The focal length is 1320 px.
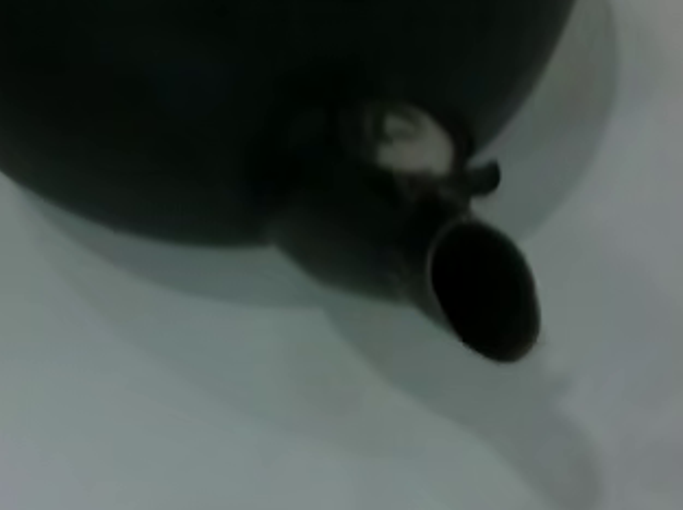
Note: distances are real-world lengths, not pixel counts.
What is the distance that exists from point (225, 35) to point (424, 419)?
9.5 centimetres

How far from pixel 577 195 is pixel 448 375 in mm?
53

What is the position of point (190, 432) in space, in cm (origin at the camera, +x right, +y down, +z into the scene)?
(-3.0, 3.5, 25.8)

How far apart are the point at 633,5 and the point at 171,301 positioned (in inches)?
5.19

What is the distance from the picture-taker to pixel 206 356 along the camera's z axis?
10.45 inches

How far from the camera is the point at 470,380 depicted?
270mm

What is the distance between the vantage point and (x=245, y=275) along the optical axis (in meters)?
0.275

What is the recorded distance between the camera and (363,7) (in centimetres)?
20.9

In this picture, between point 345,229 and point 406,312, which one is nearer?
point 345,229

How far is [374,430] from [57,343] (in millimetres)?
66

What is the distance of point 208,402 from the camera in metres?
0.261

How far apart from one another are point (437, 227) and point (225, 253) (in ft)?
0.333

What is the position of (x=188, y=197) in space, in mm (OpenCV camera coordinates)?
(-26, -10, 223)

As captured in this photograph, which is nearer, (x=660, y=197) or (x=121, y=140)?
(x=121, y=140)

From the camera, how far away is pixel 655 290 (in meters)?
0.284

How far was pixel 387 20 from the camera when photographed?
0.211 meters

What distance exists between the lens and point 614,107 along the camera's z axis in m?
0.304

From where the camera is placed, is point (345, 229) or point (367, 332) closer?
point (345, 229)

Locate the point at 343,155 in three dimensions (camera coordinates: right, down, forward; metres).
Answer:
(0.000, -0.015, 0.205)

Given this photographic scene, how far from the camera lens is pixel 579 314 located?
279 millimetres
